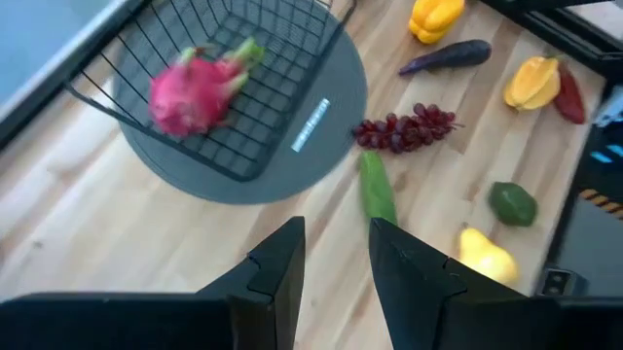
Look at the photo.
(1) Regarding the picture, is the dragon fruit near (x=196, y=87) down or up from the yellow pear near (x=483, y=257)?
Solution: Up
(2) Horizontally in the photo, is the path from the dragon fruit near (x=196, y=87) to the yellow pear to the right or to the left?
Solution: Right
